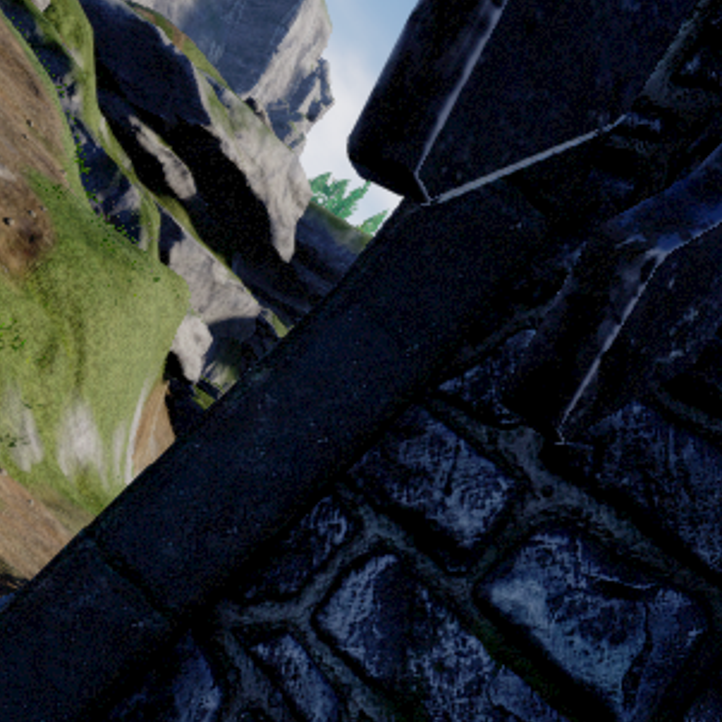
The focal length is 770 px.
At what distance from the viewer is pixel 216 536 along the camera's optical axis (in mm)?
2023

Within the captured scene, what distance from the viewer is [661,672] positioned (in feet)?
4.32

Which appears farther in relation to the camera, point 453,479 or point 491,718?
point 453,479

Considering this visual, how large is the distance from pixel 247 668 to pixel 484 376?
3.14 feet

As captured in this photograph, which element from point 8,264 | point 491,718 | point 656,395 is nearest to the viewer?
point 491,718

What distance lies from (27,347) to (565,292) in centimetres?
2158

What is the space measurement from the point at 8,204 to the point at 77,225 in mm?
2860

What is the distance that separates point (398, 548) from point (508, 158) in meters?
1.14

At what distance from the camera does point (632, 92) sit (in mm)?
996

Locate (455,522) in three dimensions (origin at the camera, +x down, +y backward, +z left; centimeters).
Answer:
(39, -180, -23)

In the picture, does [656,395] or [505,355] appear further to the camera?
[505,355]

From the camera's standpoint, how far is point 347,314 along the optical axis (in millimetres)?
2135

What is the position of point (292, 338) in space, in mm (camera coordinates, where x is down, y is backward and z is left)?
(-45, -2206, 174)

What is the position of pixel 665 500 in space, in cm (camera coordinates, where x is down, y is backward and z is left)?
(30, -152, -65)

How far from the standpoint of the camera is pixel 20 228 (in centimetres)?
2307

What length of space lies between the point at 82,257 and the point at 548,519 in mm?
24795

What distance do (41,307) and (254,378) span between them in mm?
21747

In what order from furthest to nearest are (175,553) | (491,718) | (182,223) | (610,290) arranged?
(182,223)
(175,553)
(491,718)
(610,290)

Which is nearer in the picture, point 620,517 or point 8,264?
point 620,517

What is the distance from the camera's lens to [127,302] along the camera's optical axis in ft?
88.0

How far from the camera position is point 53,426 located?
2191 cm

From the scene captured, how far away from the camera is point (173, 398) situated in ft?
143

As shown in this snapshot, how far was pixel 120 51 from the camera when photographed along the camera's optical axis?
70616 mm
